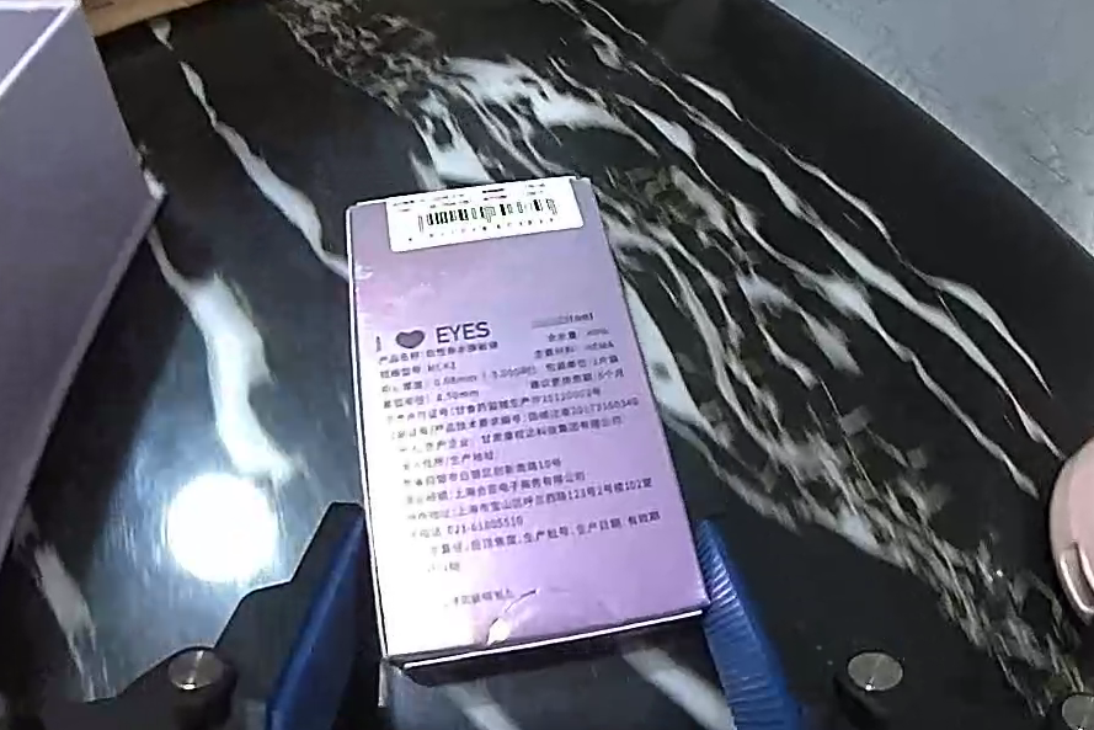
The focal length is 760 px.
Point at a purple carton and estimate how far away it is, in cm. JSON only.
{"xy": [527, 515], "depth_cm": 11.4}
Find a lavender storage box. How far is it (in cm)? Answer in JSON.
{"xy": [35, 164], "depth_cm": 11.6}
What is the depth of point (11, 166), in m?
0.11
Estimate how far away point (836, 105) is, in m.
0.21
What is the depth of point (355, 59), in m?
0.20
